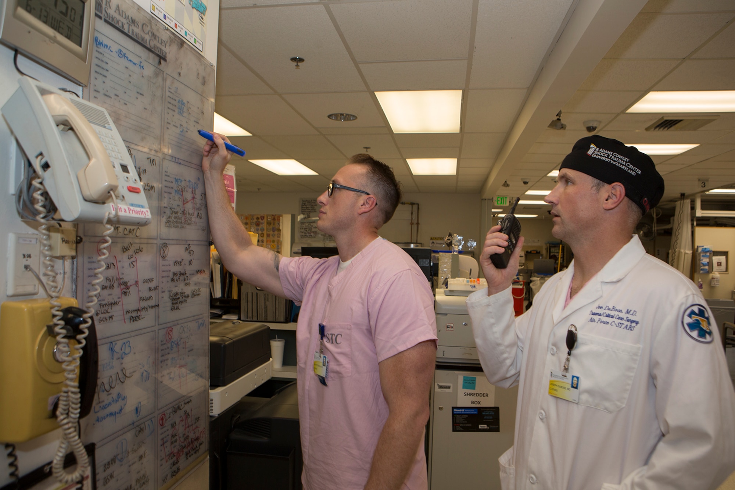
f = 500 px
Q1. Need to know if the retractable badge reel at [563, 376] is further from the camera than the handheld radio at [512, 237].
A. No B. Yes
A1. A

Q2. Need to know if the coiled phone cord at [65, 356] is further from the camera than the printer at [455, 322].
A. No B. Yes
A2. A

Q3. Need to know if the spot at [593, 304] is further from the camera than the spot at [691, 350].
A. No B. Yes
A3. B

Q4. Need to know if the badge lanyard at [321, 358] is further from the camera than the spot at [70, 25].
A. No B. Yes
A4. B

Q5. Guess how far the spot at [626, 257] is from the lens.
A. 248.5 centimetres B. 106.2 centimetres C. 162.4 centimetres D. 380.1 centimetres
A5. B

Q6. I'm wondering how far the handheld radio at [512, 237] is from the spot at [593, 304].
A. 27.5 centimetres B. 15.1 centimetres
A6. A

